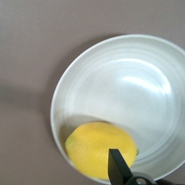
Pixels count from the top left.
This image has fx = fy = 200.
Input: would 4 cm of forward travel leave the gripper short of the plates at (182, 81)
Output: yes
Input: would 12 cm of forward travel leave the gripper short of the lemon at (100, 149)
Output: no
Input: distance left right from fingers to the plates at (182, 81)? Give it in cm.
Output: 16.3 cm right
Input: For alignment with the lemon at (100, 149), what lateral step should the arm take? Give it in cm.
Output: 5.1 cm right
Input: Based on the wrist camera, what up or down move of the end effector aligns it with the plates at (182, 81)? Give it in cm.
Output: 5.8 cm up
